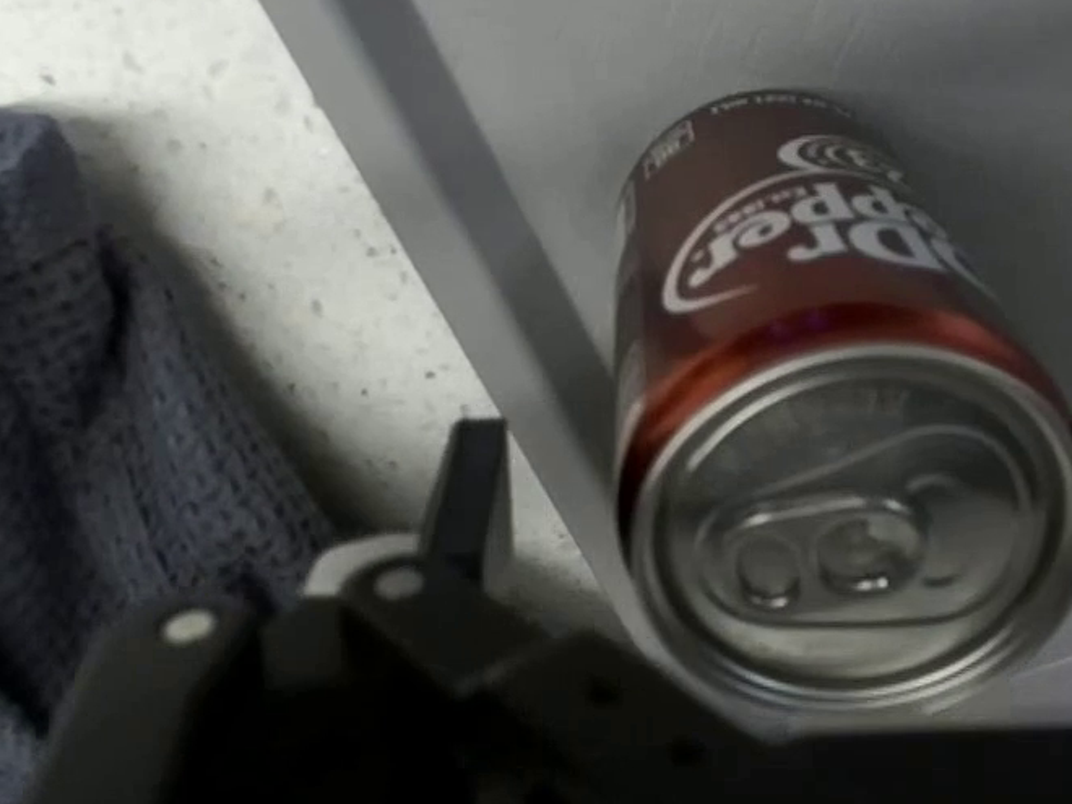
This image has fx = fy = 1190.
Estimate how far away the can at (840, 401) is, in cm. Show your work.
True size ≈ 5.2 cm
Edges: (618, 405), (1063, 399)
Size in the image = √((1063 - 618)² + (405 - 399)²) = 445 px
Depth = focal length × true size / size in the image = 1190 × 5.2 / 445 = 13.9 cm
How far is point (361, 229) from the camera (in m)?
0.232
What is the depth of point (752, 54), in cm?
21.8
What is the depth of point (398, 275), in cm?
23.6
